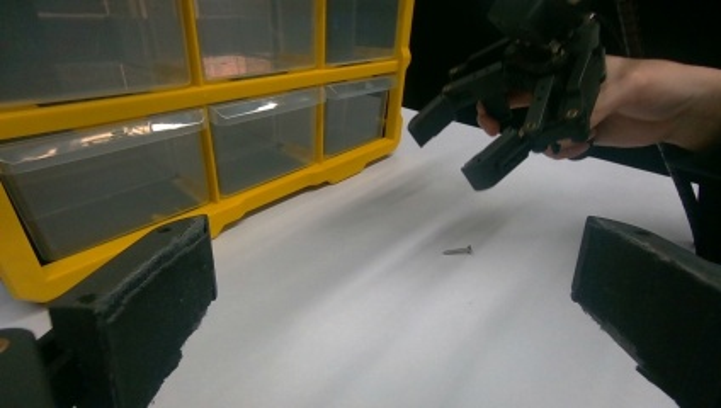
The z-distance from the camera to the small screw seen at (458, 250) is 31 cm.
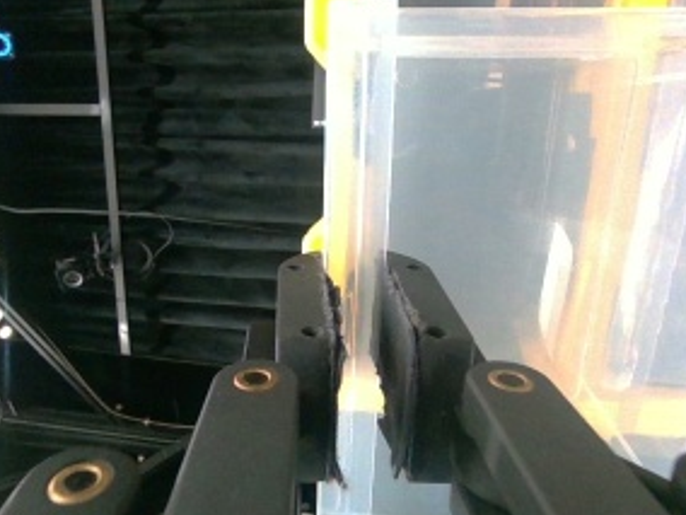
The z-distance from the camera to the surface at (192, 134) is 203 cm.
